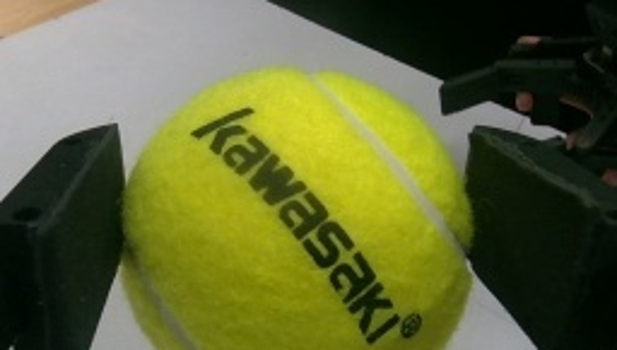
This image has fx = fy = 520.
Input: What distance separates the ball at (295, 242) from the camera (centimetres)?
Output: 8.6 cm from the camera.
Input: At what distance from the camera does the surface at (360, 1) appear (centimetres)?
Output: Around 121.6 cm.
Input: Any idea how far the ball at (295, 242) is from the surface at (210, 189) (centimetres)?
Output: Around 1.7 cm, point to point.
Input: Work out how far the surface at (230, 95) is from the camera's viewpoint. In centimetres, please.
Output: 9.8 cm from the camera.
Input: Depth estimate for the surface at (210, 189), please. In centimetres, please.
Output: About 8.9 cm from the camera.
